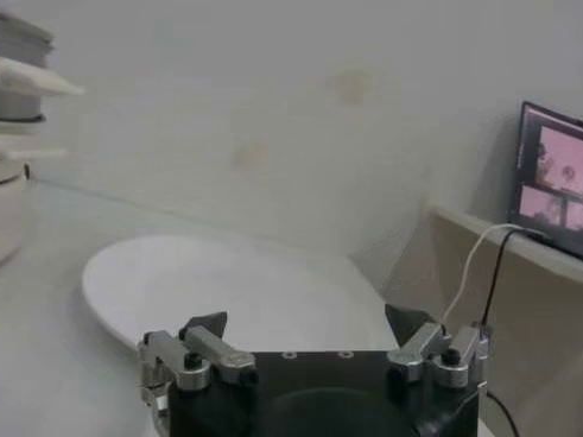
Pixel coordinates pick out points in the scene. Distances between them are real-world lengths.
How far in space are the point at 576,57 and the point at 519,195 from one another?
0.336 meters

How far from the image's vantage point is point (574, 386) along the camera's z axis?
0.966 meters

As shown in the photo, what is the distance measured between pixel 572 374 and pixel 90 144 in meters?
1.210

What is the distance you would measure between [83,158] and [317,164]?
432 millimetres

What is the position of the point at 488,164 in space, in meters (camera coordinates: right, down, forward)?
(0.424, -0.116, 0.842)

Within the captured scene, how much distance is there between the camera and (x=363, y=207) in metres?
0.812

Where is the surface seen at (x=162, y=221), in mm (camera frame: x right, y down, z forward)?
(-225, 5, 679)

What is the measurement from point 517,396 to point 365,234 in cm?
57.7

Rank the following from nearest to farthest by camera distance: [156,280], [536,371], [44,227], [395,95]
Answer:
[156,280] → [44,227] → [395,95] → [536,371]

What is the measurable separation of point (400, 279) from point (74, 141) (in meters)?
0.703

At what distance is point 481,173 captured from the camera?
0.844 m

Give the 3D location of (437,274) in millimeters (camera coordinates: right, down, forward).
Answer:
(327, 127, 875)

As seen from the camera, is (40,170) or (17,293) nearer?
(17,293)

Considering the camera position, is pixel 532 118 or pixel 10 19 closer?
pixel 10 19

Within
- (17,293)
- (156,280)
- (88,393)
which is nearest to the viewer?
(88,393)

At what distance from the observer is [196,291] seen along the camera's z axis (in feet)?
1.493

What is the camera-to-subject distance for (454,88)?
2.607 ft

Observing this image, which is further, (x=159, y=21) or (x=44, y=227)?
(x=159, y=21)

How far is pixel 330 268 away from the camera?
719mm

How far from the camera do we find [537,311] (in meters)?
0.899

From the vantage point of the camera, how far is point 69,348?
1.008ft

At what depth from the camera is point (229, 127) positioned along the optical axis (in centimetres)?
73.4

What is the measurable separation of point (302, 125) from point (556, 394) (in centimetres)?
91.5
